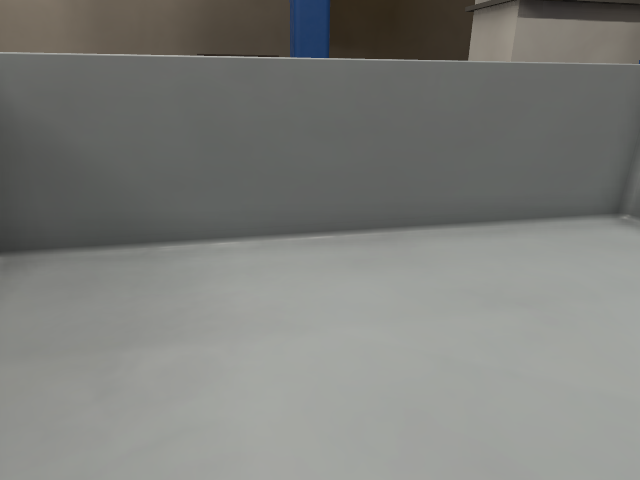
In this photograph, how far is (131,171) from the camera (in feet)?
1.18

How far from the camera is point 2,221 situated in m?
0.35

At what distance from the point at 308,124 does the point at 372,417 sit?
25.4 cm

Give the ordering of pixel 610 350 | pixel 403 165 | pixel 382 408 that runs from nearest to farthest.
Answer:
pixel 382 408 < pixel 610 350 < pixel 403 165

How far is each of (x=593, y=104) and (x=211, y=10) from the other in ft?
11.07

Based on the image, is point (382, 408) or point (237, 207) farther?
point (237, 207)

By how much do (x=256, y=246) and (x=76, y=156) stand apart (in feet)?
0.52

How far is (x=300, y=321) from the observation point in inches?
10.76

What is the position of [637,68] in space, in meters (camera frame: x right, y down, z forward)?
(0.303, -0.164, 0.424)

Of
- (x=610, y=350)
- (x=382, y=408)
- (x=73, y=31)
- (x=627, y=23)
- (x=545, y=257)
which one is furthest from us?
(x=73, y=31)

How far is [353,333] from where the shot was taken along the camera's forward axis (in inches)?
10.28

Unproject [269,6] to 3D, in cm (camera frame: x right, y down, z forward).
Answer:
(-37.6, -174.0, 330.9)

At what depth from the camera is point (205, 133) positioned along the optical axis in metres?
0.36

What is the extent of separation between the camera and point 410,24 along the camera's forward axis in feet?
11.71

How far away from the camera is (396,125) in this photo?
0.39 metres

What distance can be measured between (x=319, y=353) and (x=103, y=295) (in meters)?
0.16

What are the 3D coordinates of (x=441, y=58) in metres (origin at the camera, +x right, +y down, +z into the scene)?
(1.017, -1.519, 3.716)

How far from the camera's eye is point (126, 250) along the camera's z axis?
376 millimetres

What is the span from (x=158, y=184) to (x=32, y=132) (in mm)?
96

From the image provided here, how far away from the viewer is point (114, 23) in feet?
10.29

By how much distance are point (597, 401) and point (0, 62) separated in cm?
42.4

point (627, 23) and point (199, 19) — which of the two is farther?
point (199, 19)

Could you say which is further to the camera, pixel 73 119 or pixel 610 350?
pixel 73 119
